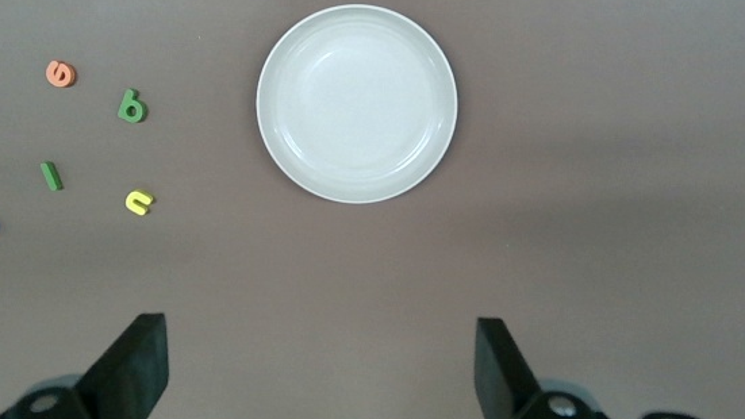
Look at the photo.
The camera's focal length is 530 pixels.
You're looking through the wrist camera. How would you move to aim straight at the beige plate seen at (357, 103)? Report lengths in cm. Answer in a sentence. Lining the jaws up with the beige plate seen at (357, 103) requires a translation of 1.2 centimetres right and 5.2 centimetres up.
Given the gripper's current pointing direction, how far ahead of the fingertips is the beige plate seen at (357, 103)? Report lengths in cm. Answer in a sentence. For the fingertips to be even with the beige plate seen at (357, 103), the arm must advance 38.1 centimetres.
